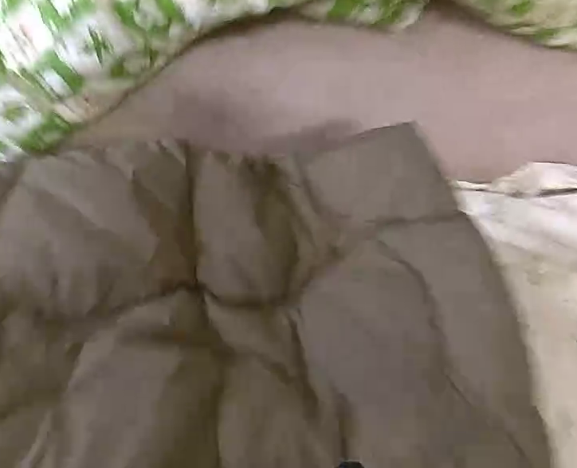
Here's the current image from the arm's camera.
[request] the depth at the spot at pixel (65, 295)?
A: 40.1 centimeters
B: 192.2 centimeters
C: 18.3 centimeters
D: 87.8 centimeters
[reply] C
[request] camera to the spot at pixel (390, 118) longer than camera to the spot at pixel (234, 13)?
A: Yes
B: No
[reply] A
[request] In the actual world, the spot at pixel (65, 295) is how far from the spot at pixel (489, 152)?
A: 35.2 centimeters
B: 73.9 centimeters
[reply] A
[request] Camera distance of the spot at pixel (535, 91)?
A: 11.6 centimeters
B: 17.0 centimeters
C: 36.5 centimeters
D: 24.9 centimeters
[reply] C
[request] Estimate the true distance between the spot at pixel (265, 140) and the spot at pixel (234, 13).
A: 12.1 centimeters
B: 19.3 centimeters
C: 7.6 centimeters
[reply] A
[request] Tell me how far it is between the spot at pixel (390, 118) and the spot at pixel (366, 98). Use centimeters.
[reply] 2.5 centimeters
